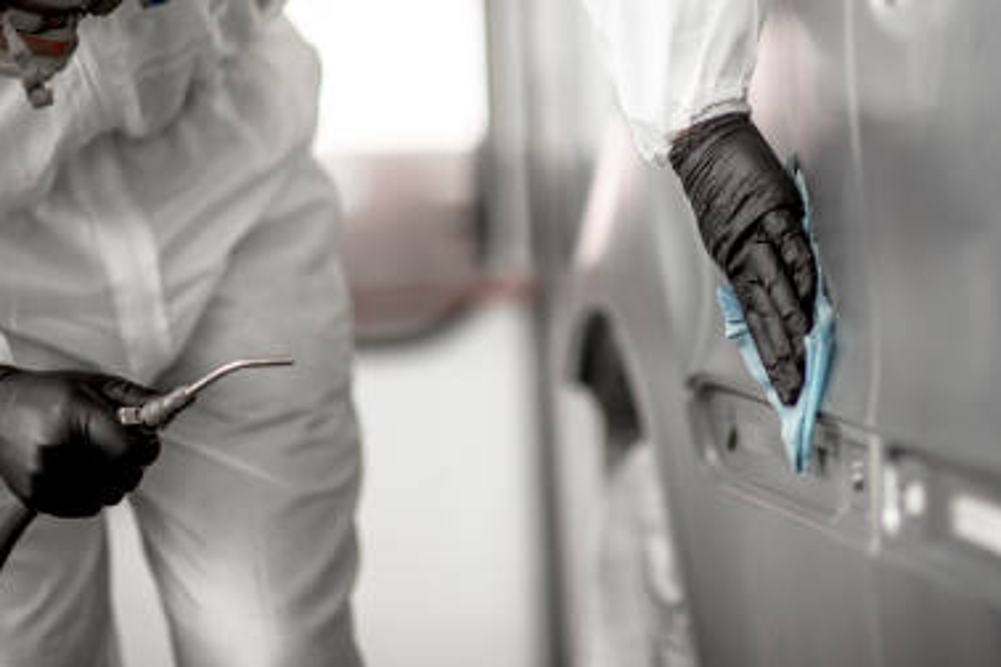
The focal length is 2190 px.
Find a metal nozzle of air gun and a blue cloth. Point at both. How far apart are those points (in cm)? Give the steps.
Metal nozzle of air gun: pixel (186, 395), depth ≈ 159.9 cm
Blue cloth: pixel (814, 355), depth ≈ 140.0 cm
Gap in the image plane ≈ 45.2 cm
Depth gap = 159.9 - 140.0 = 19.9 cm
Straight-line distance = √(gap in the image plane² + depth gap²) = √(45.2² + 19.9²) = 49.4 cm
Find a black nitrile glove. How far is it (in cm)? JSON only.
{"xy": [753, 236], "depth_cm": 137.5}
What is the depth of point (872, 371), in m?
1.37
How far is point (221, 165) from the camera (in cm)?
185.2
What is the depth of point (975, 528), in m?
1.29
